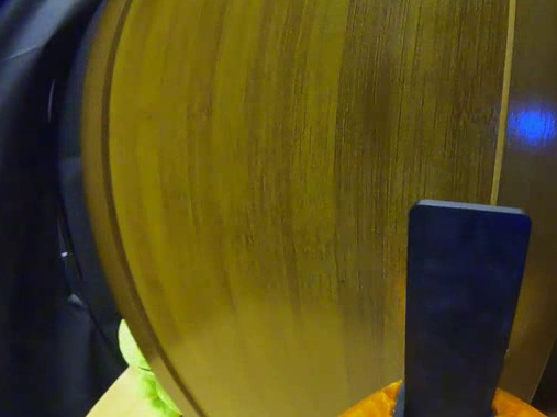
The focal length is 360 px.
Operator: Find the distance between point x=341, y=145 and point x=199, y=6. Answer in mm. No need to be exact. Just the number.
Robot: 111
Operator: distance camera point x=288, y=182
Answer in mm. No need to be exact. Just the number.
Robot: 140
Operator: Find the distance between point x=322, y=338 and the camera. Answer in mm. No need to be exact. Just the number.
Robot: 156
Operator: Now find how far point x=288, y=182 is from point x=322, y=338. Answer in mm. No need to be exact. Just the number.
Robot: 83
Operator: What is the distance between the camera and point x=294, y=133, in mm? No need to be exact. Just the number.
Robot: 132
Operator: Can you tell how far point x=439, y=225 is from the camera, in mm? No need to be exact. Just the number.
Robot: 74
